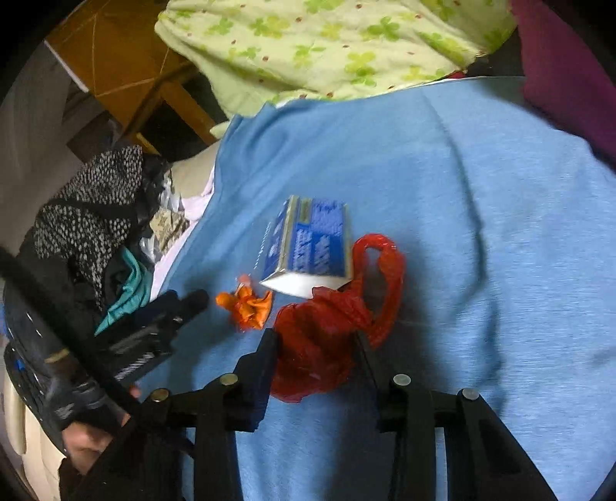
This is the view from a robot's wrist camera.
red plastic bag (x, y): <323, 347>
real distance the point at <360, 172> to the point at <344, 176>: 2 cm
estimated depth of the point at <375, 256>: 19 cm
